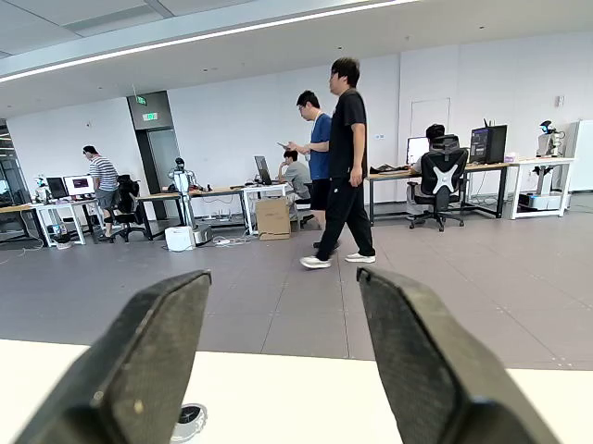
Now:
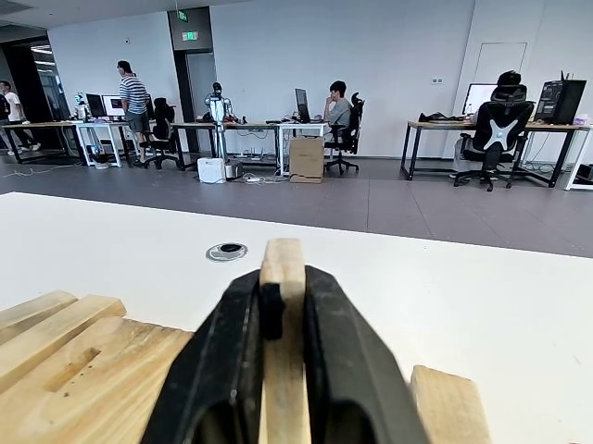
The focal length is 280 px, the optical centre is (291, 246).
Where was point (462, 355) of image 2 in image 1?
out of view
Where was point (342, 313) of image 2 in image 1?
out of view
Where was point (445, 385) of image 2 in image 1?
out of view
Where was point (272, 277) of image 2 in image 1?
out of view
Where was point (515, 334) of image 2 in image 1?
out of view
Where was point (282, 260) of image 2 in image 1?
out of view
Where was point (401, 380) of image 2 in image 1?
on the gripper
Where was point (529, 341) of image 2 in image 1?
out of view
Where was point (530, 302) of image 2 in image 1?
out of view
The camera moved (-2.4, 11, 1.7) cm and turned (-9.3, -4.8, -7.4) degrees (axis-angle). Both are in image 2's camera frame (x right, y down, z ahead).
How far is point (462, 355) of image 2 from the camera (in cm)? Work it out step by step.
Match in image 1: out of view, so can't triangulate
Estimated depth ≈ 19.9 cm
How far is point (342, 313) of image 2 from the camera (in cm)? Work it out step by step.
Match in image 1: out of view, so can't triangulate
Estimated depth ≈ 6.6 cm
